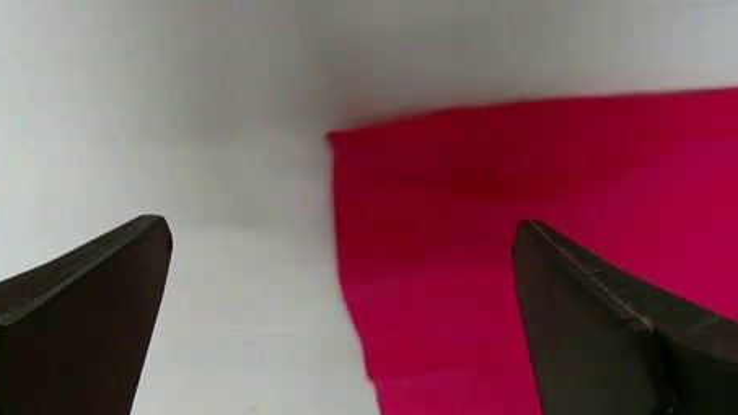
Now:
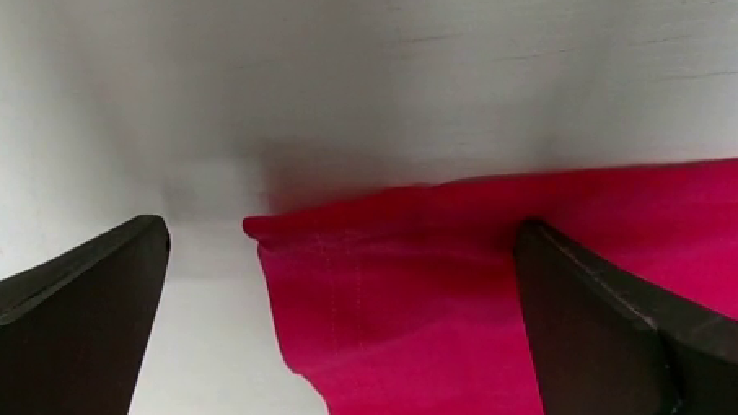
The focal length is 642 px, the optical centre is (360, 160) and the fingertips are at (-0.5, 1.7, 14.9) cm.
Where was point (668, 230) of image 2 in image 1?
[677, 150]
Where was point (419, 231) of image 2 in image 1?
[466, 152]
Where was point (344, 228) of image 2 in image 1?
[402, 147]
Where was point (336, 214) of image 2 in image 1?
[399, 128]
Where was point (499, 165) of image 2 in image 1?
[539, 88]
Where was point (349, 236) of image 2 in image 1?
[406, 156]
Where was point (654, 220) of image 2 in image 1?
[671, 142]
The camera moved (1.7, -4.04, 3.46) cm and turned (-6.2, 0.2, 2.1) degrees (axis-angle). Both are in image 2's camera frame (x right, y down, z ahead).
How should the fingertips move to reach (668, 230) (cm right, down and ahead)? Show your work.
In image 1: (677, 150)
Lens distortion: small
Corrected for the turn = (677, 150) rotated by (6.2, -0.2, -2.1) degrees = (675, 69)
Disparity in y = 69 − 230 = -161 px
Pixels from centre = 69 − 160 = -91 px
Depth = (focal length × move down − pixels from centre × move ahead) / disparity = (642 × (-4.04) − (-91) × 3.46) / (-161) = (-2593.68 − (-314.86)) / (-161) = -2278.82 / (-161) = 14.2 cm
Right of the camera = (x − centre x) × depth / focal length = (668 − 360) × 14.2 / 642 = 6.8 cm
Down from the camera = (y − centre y) × depth / focal length = (230 − 160) × 14.2 / 642 = 1.5 cm
From the fingertips = (right, down, depth) − fingertips = (6.8, 1.5, 14.2) − (-0.5, 1.7, 14.9) = (7.3, -0.2, -0.7) cm
Between the fingers? no
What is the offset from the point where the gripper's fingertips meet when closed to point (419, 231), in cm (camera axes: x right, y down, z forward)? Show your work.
In image 1: (466, 152)
Lens distortion: small
Corrected for the turn = (466, 152) rotated by (6.2, -0.2, -2.1) degrees = (463, 78)
Disparity in y = 78 − 231 = -153 px
Pixels from centre = 78 − 160 = -82 px
Depth = (focal length × move down − pixels from centre × move ahead) / disparity = (642 × (-4.04) − (-82) × 3.46) / (-153) = (-2593.68 − (-283.72)) / (-153) = -2309.96 / (-153) = 15.1 cm
Right of the camera = (x − centre x) × depth / focal length = (419 − 360) × 15.1 / 642 = 1.4 cm
Down from the camera = (y − centre y) × depth / focal length = (231 − 160) × 15.1 / 642 = 1.7 cm
From the fingertips = (right, down, depth) − fingertips = (1.4, 1.7, 15.1) − (-0.5, 1.7, 14.9) = (1.9, 0.0, 0.2) cm
Between the fingers? yes
